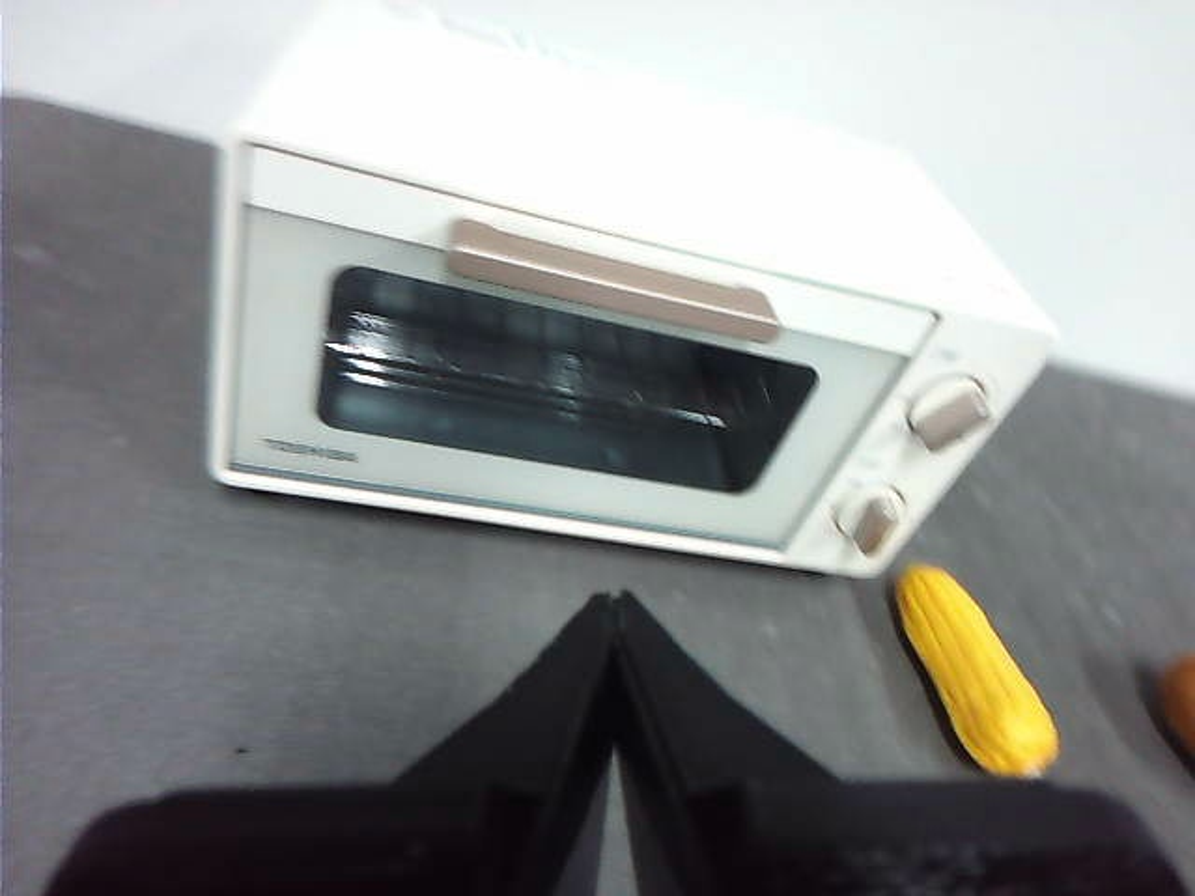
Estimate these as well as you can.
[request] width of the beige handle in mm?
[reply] about 19 millimeters
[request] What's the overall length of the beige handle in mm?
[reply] about 130 millimeters
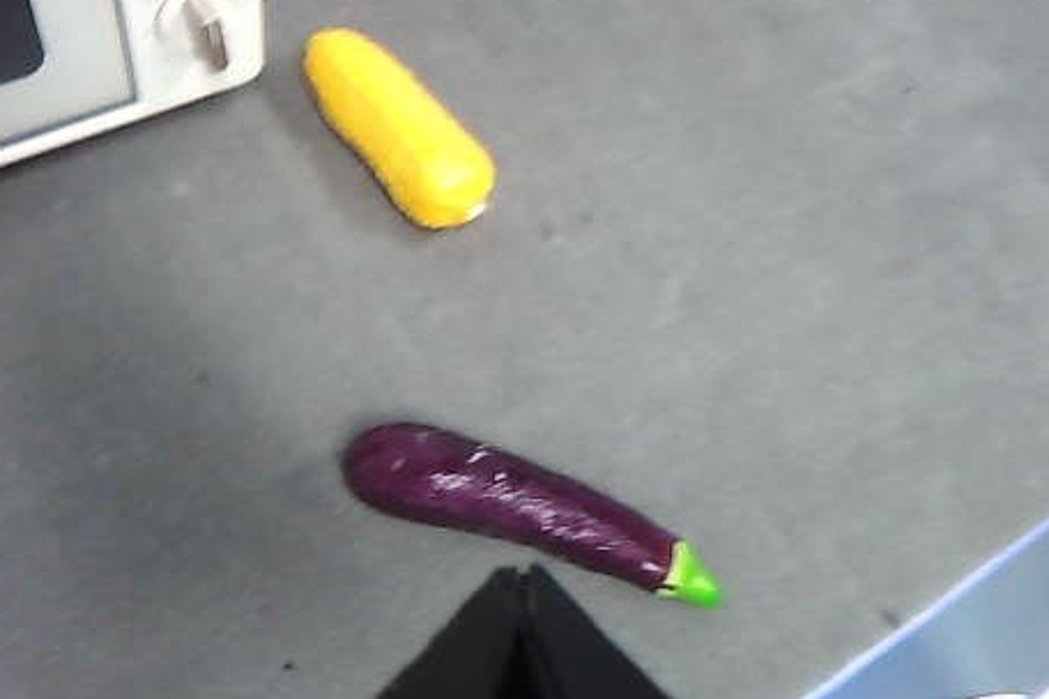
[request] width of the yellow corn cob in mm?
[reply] about 46 millimeters
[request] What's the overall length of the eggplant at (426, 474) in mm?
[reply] about 157 millimeters
